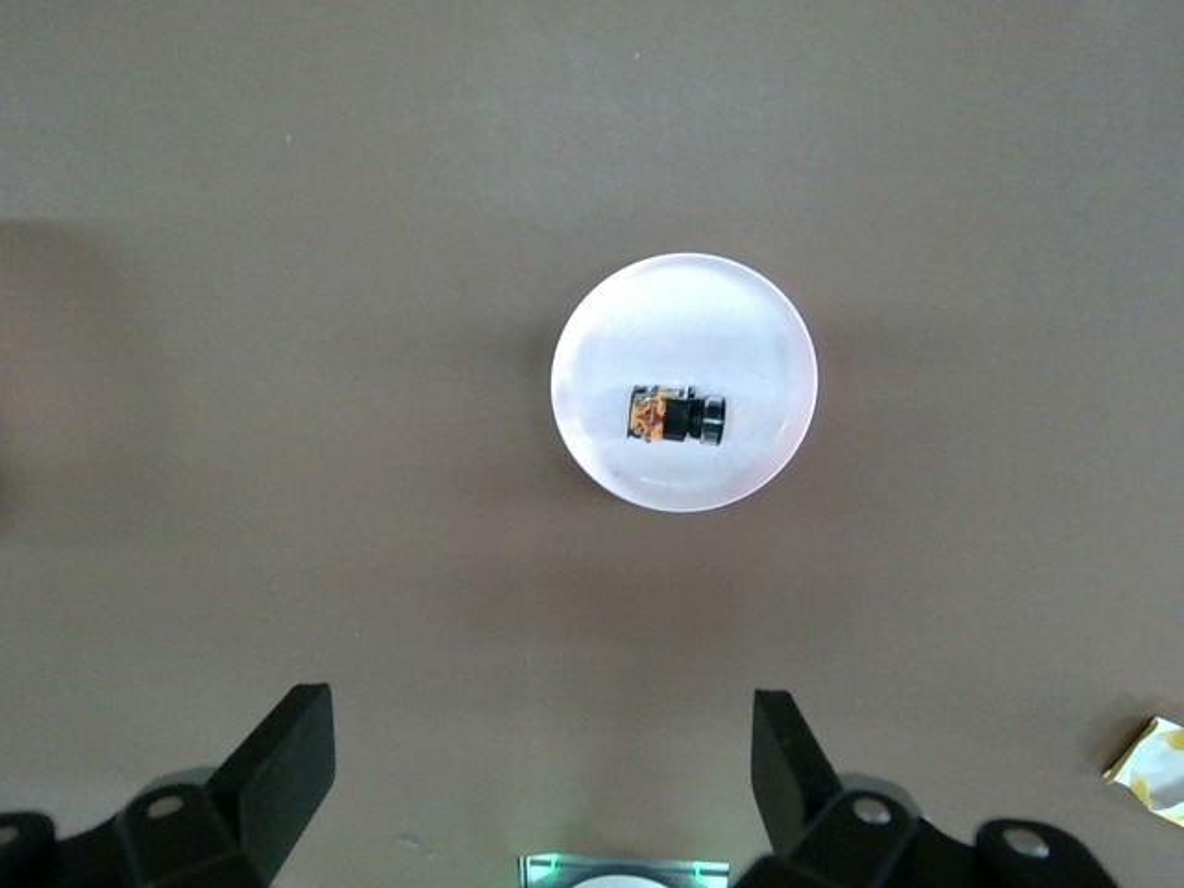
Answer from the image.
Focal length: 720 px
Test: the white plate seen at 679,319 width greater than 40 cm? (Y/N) N
